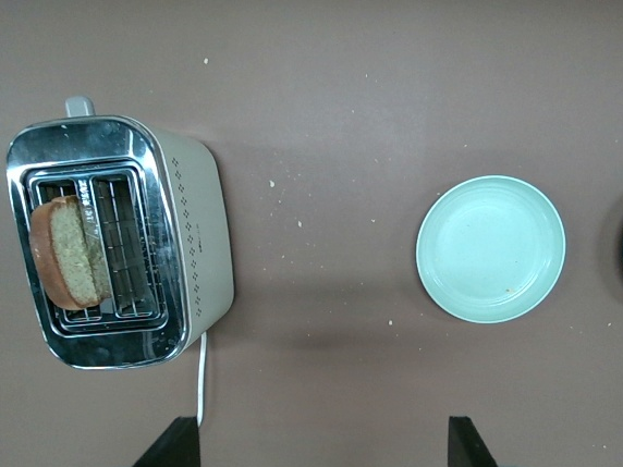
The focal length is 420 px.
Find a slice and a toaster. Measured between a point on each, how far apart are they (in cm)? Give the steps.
Slice: at (71, 267), depth: about 37.8 cm
Toaster: at (144, 182), depth: about 39.4 cm
Offset across the image: about 9.9 cm
Depth offset = 39.4 - 37.8 = 1.6 cm
Total distance = sqrt(offset across the image^2 + depth offset^2) = sqrt(9.9^2 + 1.6^2) = 10.0 cm
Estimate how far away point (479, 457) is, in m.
0.119
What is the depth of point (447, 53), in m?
0.542
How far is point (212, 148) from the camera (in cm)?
56.5
